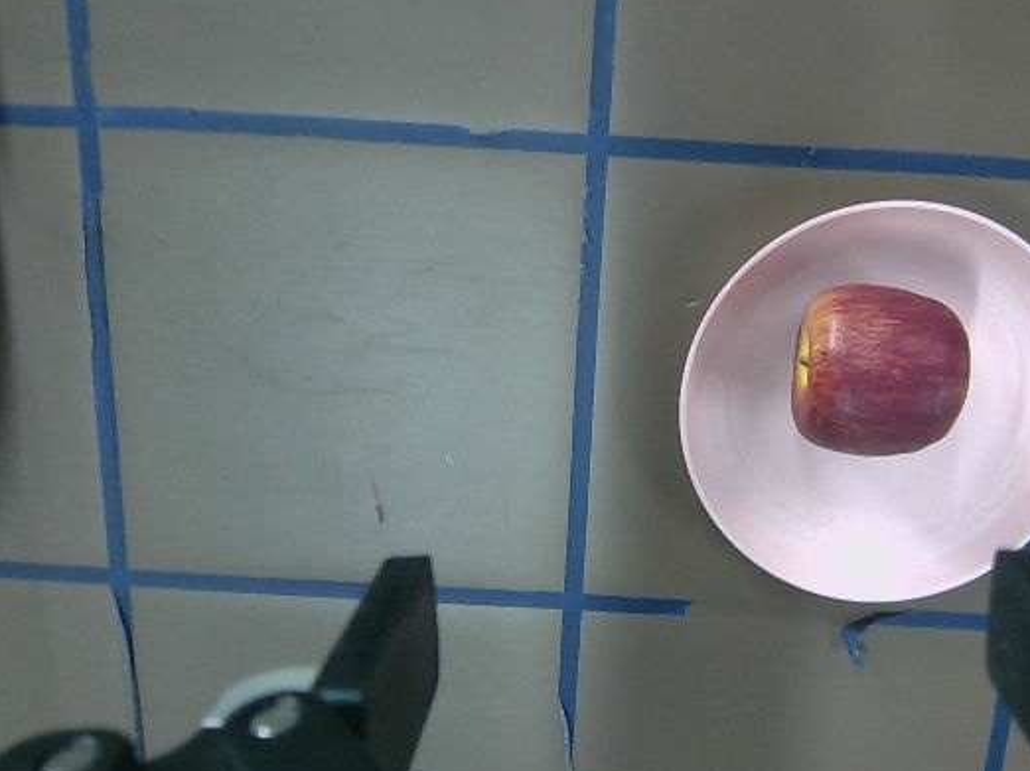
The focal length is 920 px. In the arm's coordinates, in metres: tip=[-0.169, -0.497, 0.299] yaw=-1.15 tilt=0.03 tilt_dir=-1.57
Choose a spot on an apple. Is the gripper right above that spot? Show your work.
Apple: at (879, 387)
Where the gripper would land: (665, 302)
Offset right in the image ≈ 0.085 m
Offset up in the image ≈ -0.024 m
Image right, in the arm's axes = (cos(yaw), sin(yaw)) = (cos(-1.15), sin(-1.15)) = (0.408, -0.913)
Image up, in the arm's axes = (-sin(yaw), cos(yaw)) = (0.913, 0.408)
Move = offset right × image right + offset up × image up = 0.085 × (0.408, -0.913) + (-0.024) × (0.913, 0.408) = (0.013, -0.087) m
Target = tip + move = (-0.169, -0.497) + (0.013, -0.087) = (-0.156, -0.584) m
Length of the move = √(0.013² + (-0.087)²) = 0.088 m
Lined up (within 0.02 m)? 0.088 ≥ 0.02, so no
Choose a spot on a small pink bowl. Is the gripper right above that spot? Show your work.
Small pink bowl: at (910, 525)
Where the gripper would land: (665, 302)
Offset right in the image ≈ 0.123 m
Offset up in the image ≈ -0.116 m
Image right, in the arm's axes = (cos(yaw), sin(yaw)) = (cos(-1.15), sin(-1.15)) = (0.408, -0.913)
Image up, in the arm's axes = (-sin(yaw), cos(yaw)) = (0.913, 0.408)
Move = offset right × image right + offset up × image up = 0.123 × (0.408, -0.913) + (-0.116) × (0.913, 0.408) = (-0.056, -0.160) m
Target = tip + move = (-0.169, -0.497) + (-0.056, -0.160) = (-0.225, -0.657) m
Length of the move = √((-0.056)² + (-0.160)²) = 0.170 m
Lined up (within 0.02 m)? 0.170 ≥ 0.02, so no
